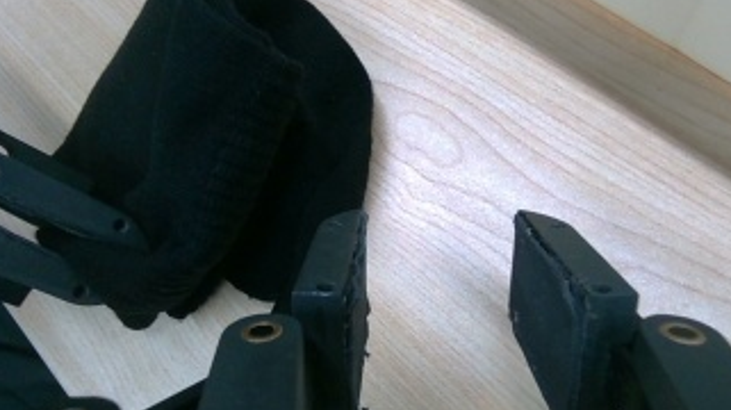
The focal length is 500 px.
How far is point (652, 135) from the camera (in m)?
0.141
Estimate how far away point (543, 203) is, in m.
0.142
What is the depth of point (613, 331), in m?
0.067
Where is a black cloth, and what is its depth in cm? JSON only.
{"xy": [219, 142], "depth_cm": 11.1}
